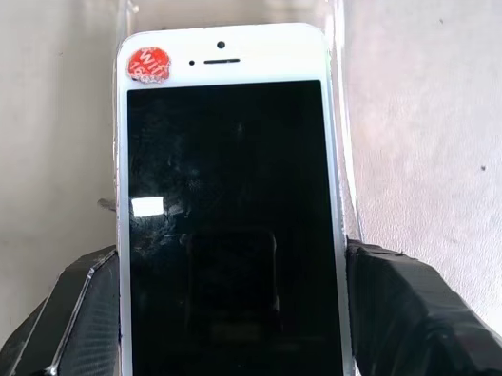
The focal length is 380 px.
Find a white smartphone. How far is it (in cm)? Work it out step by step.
Location: (236, 349)
Endpoints: (118, 246), (344, 237)
Apparent span = √((344 - 118)² + (246 - 237)²) = 226 px
Physical span ≈ 5.6 cm
Depth = focal length × physical span / apparent span = 380 × 5.6 / 226 = 9.4 cm
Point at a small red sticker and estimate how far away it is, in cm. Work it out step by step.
Location: (149, 62)
Endpoints: (128, 65), (169, 65)
Apparent span = 169 - 128 = 41 px
Physical span ≈ 1.1 cm
Depth = focal length × physical span / apparent span = 380 × 1.1 / 41 = 10.2 cm
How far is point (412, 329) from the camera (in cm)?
6.4
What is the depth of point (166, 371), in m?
0.089
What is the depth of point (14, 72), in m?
0.117
